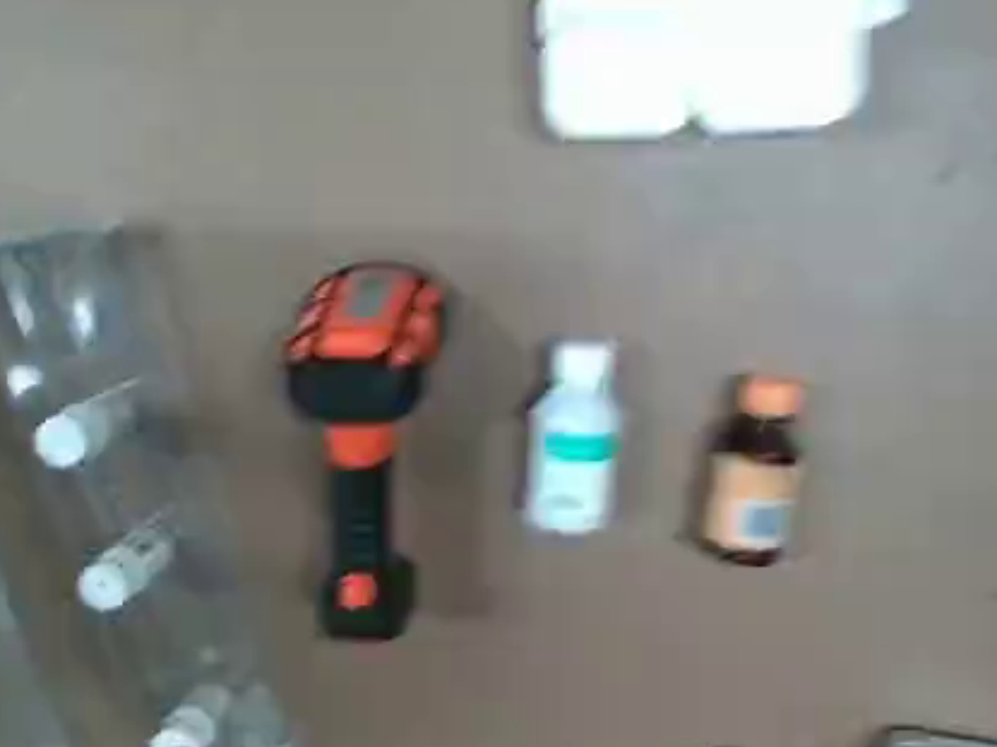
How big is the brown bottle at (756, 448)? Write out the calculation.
True size ≈ 10.1 cm
Edge pixels: (739, 563), (767, 381)
Size in pixels = sqrt((767 - 739)^2 + (563 - 381)^2) = 184 px
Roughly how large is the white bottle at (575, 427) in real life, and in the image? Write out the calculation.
True size ≈ 10.3 cm
Edge pixels: (569, 532), (581, 343)
Size in pixels = sqrt((581 - 569)^2 + (532 - 343)^2) = 189 px
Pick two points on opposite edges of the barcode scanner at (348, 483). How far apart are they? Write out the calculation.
True size ≈ 19.4 cm
Edge pixels: (332, 634), (373, 262)
Size in pixels = sqrt((373 - 332)^2 + (634 - 262)^2) = 374 px
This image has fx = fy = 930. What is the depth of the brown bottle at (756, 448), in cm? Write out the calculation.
Distance from the camera = focal length * true size / size in pixels = 930 * 10.1 / 184 = 51.0 cm
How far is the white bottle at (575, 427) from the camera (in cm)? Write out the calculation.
Distance from the camera = focal length * true size / size in pixels = 930 * 10.3 / 189 = 50.7 cm
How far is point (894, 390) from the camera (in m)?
0.517
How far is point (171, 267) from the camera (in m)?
0.519
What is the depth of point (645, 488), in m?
0.541
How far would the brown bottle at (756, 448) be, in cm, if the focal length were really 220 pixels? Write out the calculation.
Distance from the camera = focal length * true size / size in pixels = 220 * 10.1 / 184 = 12.1 cm
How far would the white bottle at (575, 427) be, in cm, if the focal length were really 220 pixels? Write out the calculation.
Distance from the camera = focal length * true size / size in pixels = 220 * 10.3 / 189 = 12.0 cm
